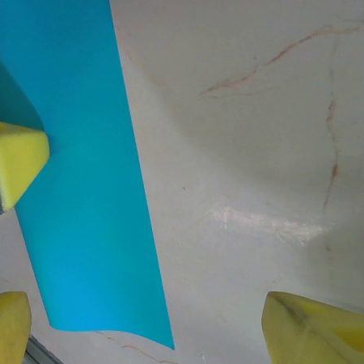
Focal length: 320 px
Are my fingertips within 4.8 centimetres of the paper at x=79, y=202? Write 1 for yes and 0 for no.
0
